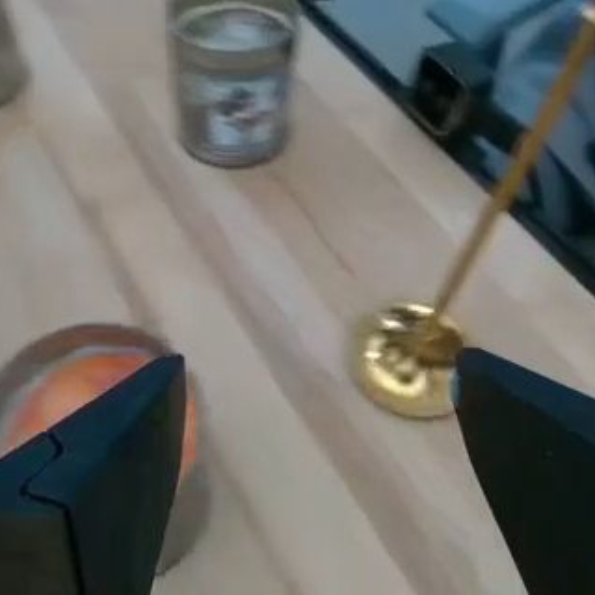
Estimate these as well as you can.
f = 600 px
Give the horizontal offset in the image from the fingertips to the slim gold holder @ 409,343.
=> 66 millimeters right.
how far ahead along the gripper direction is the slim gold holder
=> 179 millimeters.
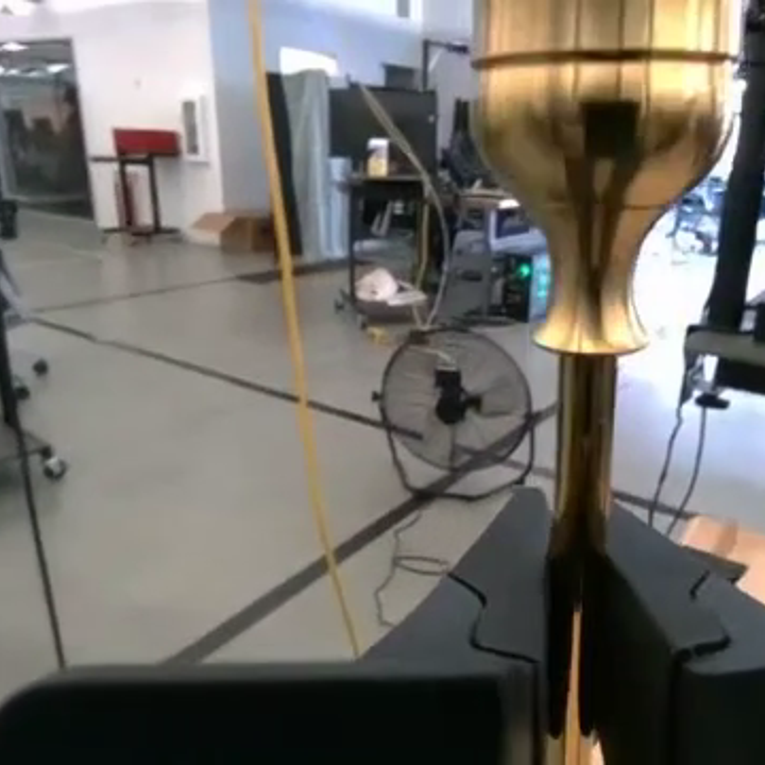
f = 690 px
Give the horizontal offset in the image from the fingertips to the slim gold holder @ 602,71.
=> 2 millimeters right.
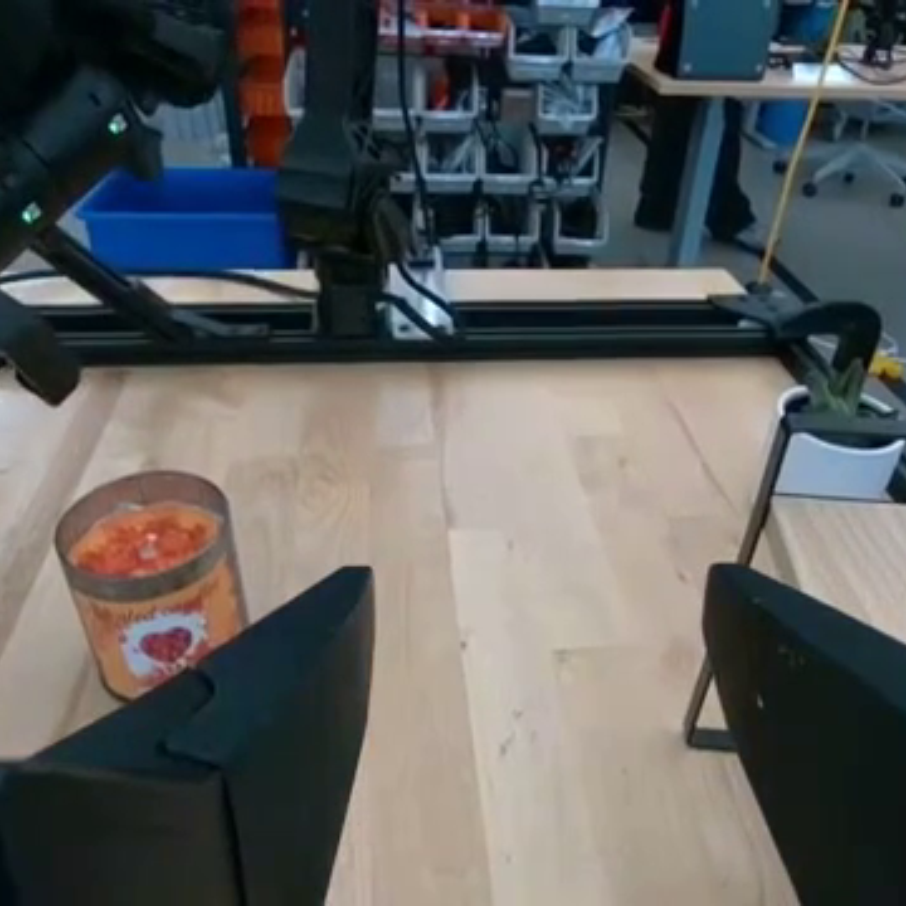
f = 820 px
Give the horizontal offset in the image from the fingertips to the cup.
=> 157 millimeters left.
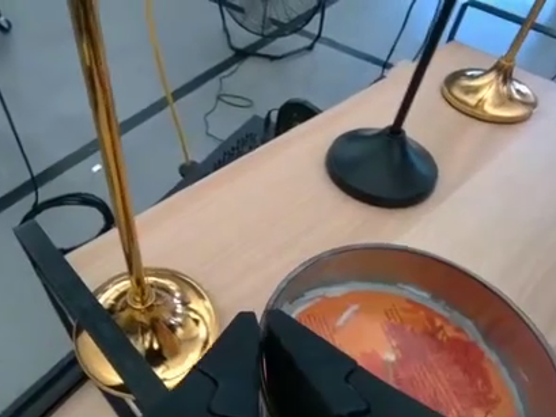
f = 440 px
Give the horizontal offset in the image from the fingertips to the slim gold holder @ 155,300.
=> 36 millimeters left.
